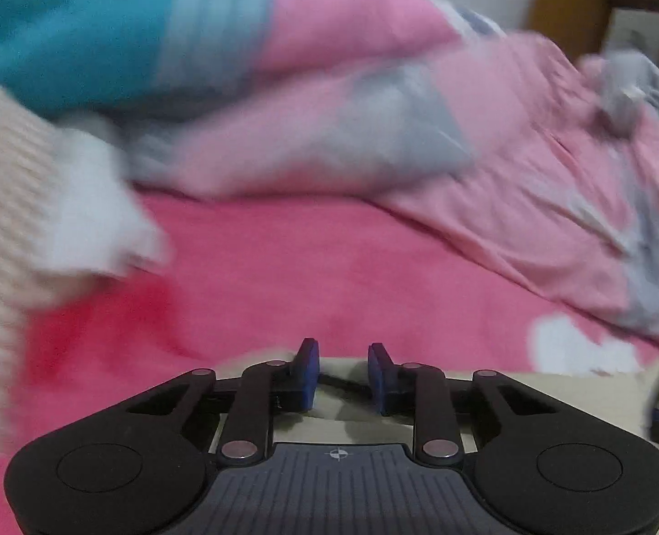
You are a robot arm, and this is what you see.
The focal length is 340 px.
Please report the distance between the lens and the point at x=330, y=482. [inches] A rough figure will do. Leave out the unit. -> 2
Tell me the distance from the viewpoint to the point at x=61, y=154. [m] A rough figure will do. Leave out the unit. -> 0.17
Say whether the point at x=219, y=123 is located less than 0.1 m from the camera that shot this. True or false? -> False.
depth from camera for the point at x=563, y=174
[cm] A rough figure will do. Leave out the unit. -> 33
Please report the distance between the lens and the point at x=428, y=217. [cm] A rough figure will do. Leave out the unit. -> 29
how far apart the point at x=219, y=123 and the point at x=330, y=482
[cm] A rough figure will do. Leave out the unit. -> 26
